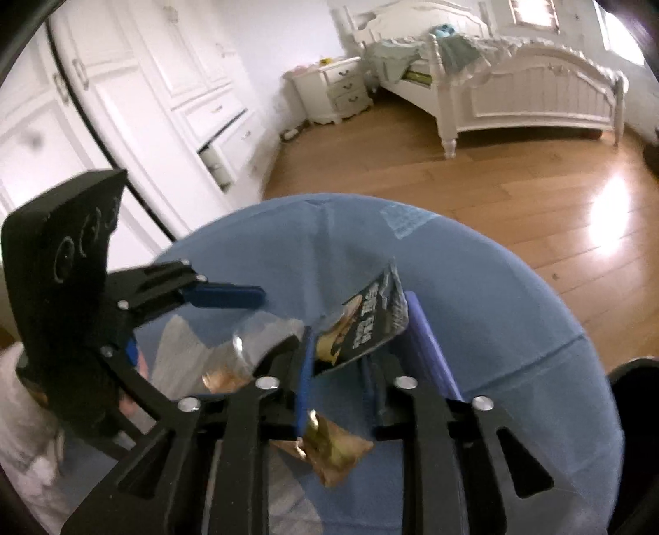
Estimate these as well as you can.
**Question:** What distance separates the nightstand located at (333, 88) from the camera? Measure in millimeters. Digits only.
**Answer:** 1879

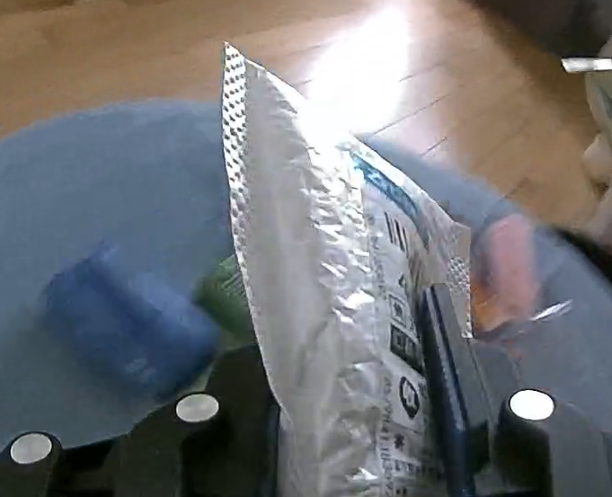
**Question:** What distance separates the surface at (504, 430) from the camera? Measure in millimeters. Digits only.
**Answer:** 77

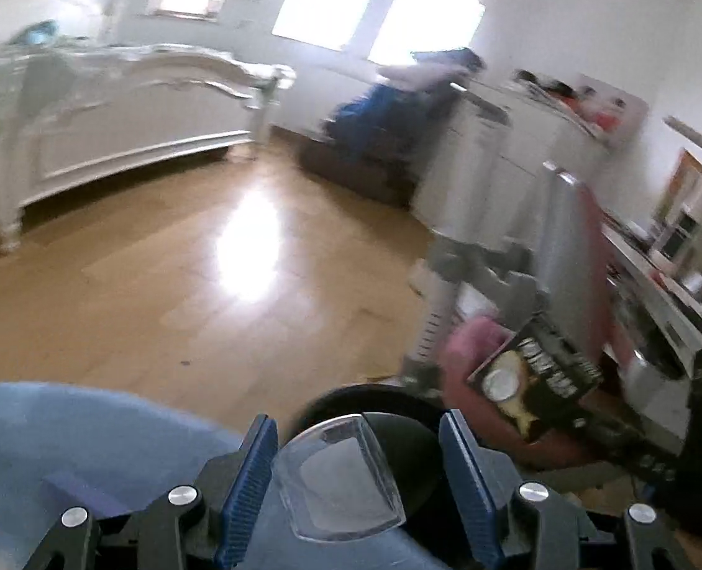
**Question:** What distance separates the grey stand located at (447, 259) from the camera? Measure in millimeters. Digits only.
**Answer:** 675

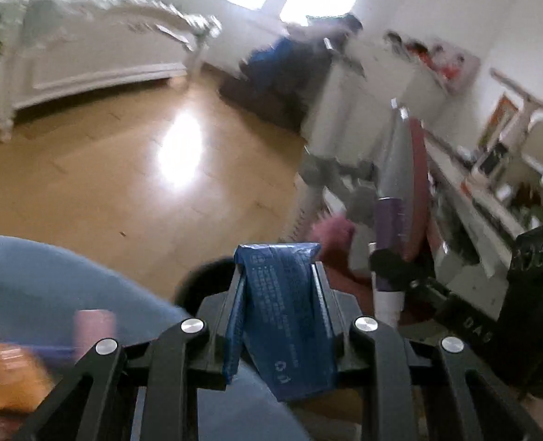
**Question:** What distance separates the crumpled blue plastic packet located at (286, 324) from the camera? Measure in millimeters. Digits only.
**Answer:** 109

